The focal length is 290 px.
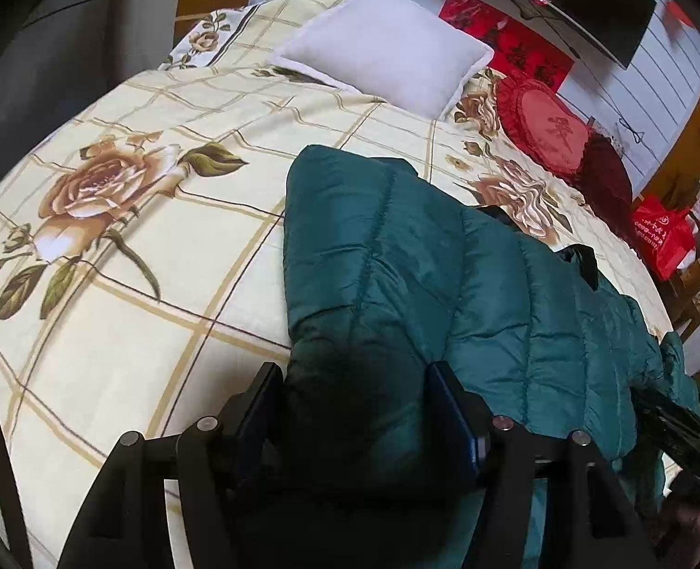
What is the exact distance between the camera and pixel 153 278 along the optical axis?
0.150m

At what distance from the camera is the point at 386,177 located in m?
0.149

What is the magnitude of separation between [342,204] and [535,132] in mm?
919

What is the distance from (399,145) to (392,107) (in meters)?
0.178

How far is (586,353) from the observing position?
126 millimetres

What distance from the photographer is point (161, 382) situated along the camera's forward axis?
118 millimetres

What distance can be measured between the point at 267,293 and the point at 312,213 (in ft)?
0.192

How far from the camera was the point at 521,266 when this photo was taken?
0.148m

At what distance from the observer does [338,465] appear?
0.285 ft

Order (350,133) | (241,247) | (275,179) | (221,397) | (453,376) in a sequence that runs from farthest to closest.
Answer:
(350,133) → (275,179) → (241,247) → (221,397) → (453,376)

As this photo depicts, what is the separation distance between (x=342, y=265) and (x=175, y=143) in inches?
10.12

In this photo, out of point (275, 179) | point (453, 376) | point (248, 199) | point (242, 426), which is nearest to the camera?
point (242, 426)

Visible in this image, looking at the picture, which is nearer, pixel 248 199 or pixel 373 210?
pixel 373 210

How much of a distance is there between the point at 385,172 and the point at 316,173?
0.039 m

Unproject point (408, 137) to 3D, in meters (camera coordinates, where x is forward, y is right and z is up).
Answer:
(0.374, 0.085, 0.217)

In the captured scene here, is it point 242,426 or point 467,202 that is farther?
point 467,202

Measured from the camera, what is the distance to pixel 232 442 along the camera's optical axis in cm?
6.4

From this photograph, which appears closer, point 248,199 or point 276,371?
point 276,371

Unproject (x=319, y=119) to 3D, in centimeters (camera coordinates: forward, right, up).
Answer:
(33.2, -4.2, 21.7)

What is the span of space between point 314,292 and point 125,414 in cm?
11.9

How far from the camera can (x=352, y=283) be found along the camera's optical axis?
0.118 meters

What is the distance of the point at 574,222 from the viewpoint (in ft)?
1.332

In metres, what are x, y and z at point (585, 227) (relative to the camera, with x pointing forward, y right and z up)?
(0.421, 0.469, 0.118)
